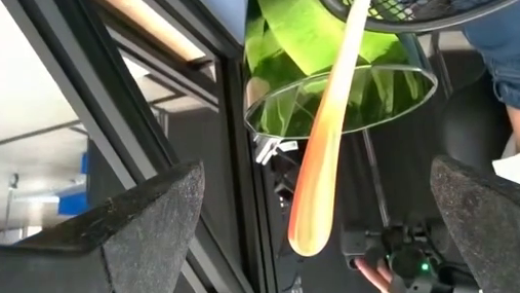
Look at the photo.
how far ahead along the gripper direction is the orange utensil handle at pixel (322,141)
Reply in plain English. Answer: The fingertips would draw level with the orange utensil handle at pixel (322,141) after a forward move of 0.4 inches.
